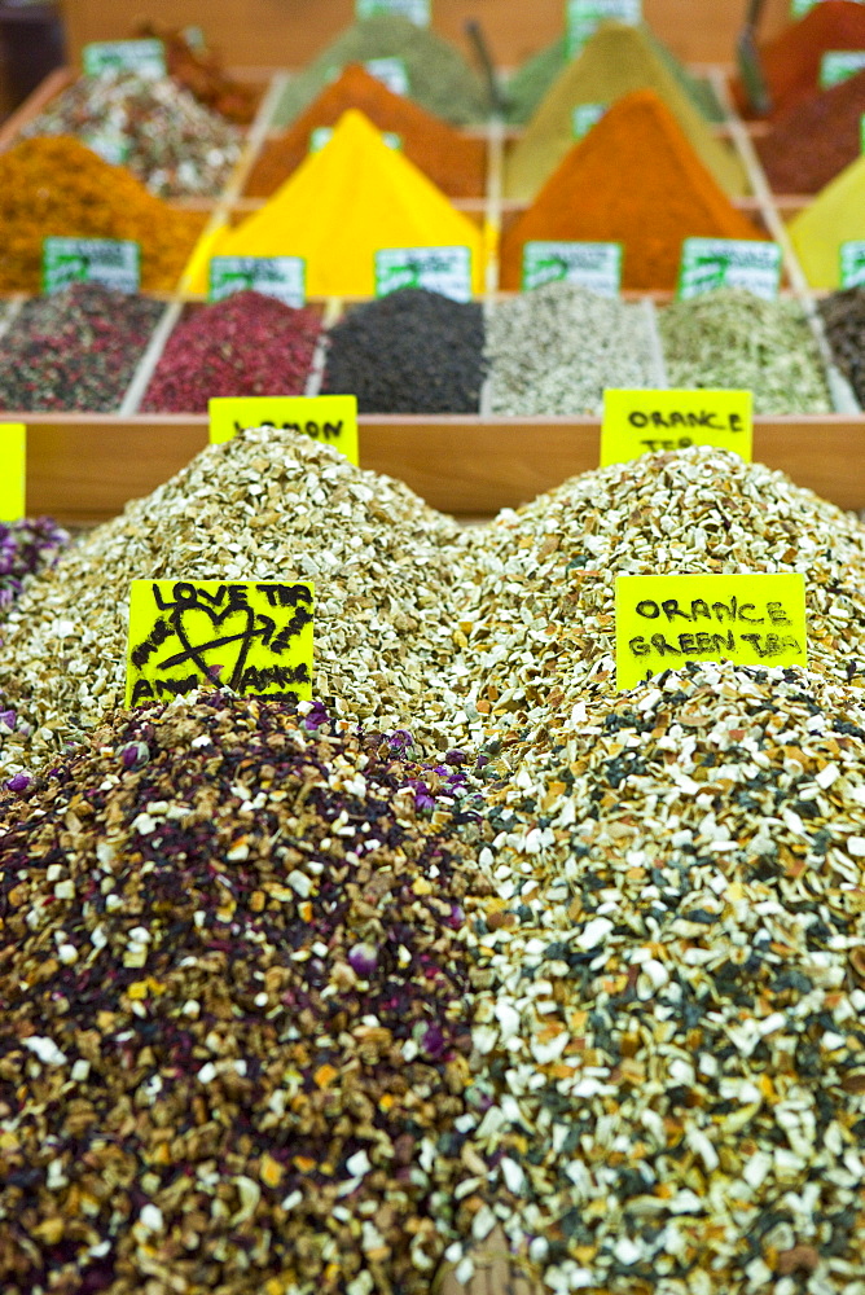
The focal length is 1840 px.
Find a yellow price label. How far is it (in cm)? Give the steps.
Position in the image: (707, 622)
Endpoints: (615, 628), (804, 614)
Span in pixels = √((804 − 615)² + (628 − 614)²) = 190 px
True span ≈ 11.4 cm
Depth = focal length × true span ÷ span in pixels = 1840 × 11.4 ÷ 190 = 110.4 cm
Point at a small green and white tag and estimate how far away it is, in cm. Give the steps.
Position in the image: (729, 267)
Endpoints: (679, 267), (780, 266)
Span in pixels = √((780 − 679)² + (267 − 266)²) = 101 px
True span ≈ 8.7 cm
Depth = focal length × true span ÷ span in pixels = 1840 × 8.7 ÷ 101 = 158.5 cm
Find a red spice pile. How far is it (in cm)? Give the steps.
Position in the image: (628, 197)
Endpoints: (506, 231), (711, 176)
Span in pixels = √((711 − 506)² + (231 − 176)²) = 212 px
True span ≈ 18.9 cm
Depth = focal length × true span ÷ span in pixels = 1840 × 18.9 ÷ 212 = 164.0 cm
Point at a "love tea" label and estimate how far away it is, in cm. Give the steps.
Position in the image: (219, 639)
Endpoints: (128, 641), (311, 637)
Span in pixels = √((311 − 128)² + (641 − 637)²) = 183 px
True span ≈ 11.1 cm
Depth = focal length × true span ÷ span in pixels = 1840 × 11.1 ÷ 183 = 111.6 cm
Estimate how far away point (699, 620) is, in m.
1.112
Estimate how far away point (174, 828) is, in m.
1.017
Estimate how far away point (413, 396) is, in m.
1.417
